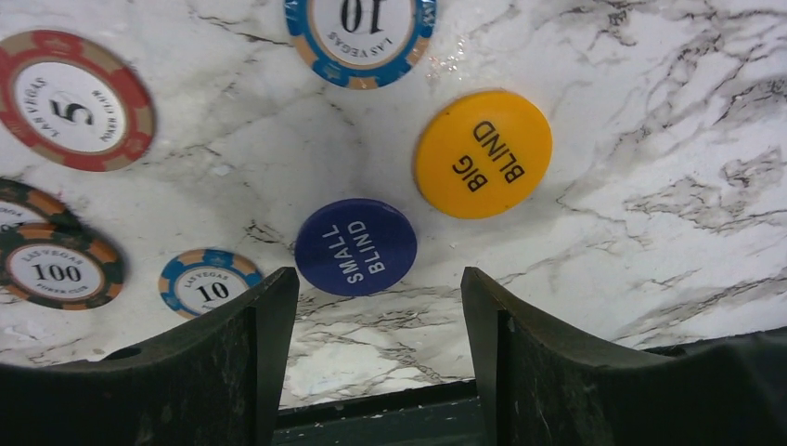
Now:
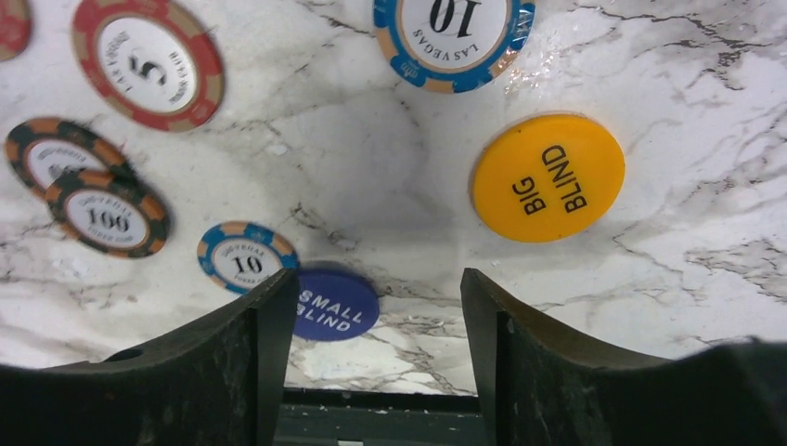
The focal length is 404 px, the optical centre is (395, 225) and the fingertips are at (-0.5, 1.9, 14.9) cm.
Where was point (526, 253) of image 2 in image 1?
[480, 229]
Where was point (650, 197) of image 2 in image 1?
[580, 156]
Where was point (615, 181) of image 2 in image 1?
[545, 146]
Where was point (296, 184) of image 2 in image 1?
[246, 202]
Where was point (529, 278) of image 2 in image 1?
[489, 253]
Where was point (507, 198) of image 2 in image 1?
[450, 179]
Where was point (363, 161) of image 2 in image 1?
[306, 167]
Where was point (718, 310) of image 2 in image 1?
[665, 251]
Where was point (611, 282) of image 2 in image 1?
[564, 243]
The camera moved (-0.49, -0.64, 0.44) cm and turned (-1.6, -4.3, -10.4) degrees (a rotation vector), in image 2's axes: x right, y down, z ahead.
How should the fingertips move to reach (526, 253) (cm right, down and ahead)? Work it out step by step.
Same point in image 1: (480, 229)
Lens distortion: small
With the camera's turn undone = (480, 229) rotated by (1.6, 4.3, 10.4) degrees = (511, 236)
Disparity in y = 236 − 253 = -17 px
Pixels from centre = 236 − 225 = 11 px
Depth = (focal length × move down − pixels from centre × move ahead) / disparity = (404 × (-0.64) − 11 × 0.44) / (-17) = (-258.56 − 4.84) / (-17) = -263.4 / (-17) = 15.5 cm
Right of the camera = (x − centre x) × depth / focal length = (526 − 395) × 15.5 / 404 = 5.0 cm
Down from the camera = (y − centre y) × depth / focal length = (253 − 225) × 15.5 / 404 = 1.1 cm
From the fingertips = (right, down, depth) − fingertips = (5.0, 1.1, 15.5) − (-0.5, 1.9, 14.9) = (5.5, -0.8, 0.6) cm
Would closing now pinch that exact spot? no
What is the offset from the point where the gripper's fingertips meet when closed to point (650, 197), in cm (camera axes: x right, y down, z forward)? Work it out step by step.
Same point in image 1: (580, 156)
Lens distortion: small, but the point shifts too little to triangulate reliably
Estimated depth ≈ 13.9 cm
Right of the camera = (x − centre x) × depth / focal length = (650 − 395) × 13.9 / 404 = 8.8 cm
Down from the camera = (y − centre y) × depth / focal length = (197 − 225) × 13.9 / 404 = -1.0 cm
From the fingertips = (right, down, depth) − fingertips = (8.8, -1.0, 13.9) − (-0.5, 1.9, 14.9) = (9.3, -2.9, -1.0) cm
Would closing now pinch that exact spot? no
